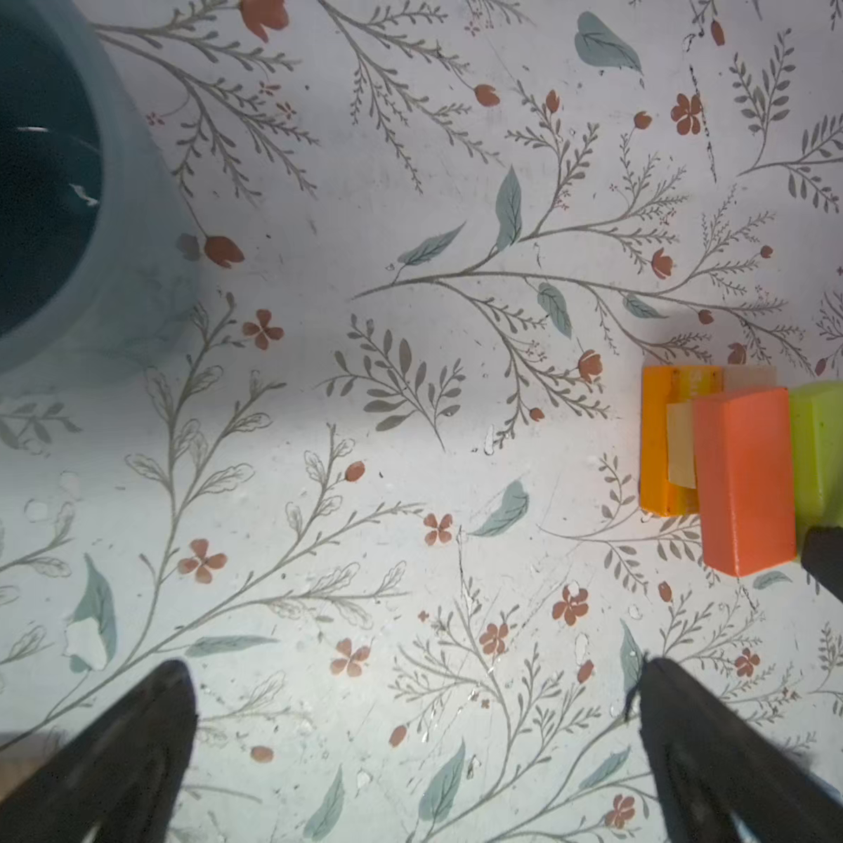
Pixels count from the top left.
> Ignoring the half of the frame that the green block near (825, 416) is missing from, which half remains to look at, left or right?
1) left
2) right
2
> If this photo were flipped vertically, would the green block near (825, 416) appear on the right or left side of the gripper?
1) left
2) right
2
> Suppose the image is cut in two down the middle and only the left piece is saved. Is the red-orange block near (745, 469) in the saved piece?
1) no
2) yes
1
